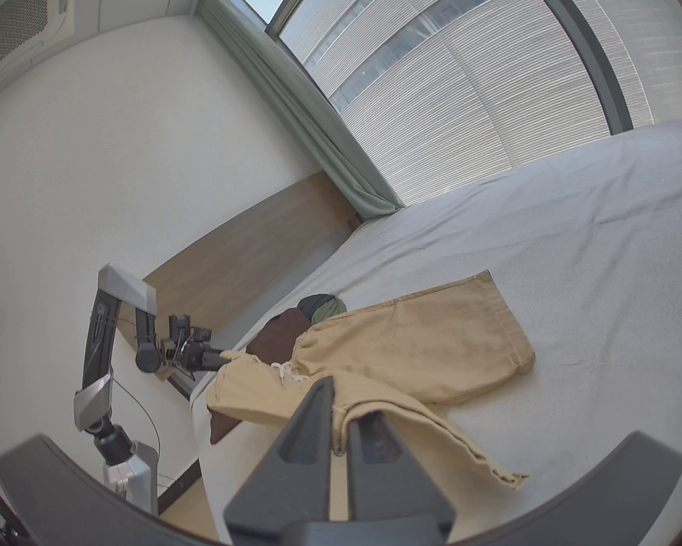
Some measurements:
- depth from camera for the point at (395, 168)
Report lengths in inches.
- 48.8 inches
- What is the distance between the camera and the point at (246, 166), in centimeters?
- 112.5 centimeters
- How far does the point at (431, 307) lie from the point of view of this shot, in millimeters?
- 409 millimeters
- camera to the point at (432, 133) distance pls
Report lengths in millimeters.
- 999 millimeters
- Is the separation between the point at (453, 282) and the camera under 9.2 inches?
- no
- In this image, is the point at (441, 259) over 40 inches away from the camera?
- no
